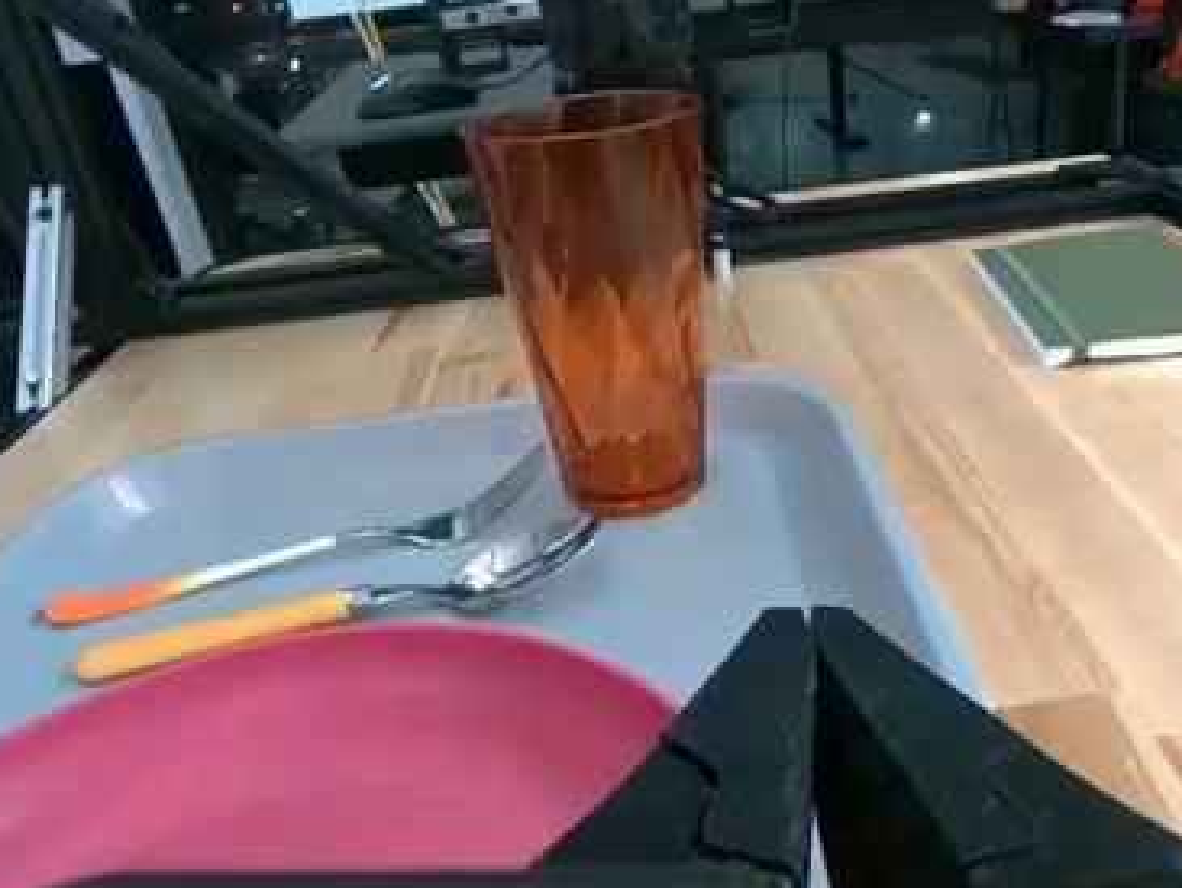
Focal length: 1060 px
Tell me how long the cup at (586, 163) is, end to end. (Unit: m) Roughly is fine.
0.17 metres
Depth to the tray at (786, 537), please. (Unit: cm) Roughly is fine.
41 centimetres
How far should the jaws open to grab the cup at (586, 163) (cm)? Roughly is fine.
7 centimetres
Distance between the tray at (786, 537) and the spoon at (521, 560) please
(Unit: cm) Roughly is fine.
10 centimetres
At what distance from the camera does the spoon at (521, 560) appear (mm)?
408 millimetres
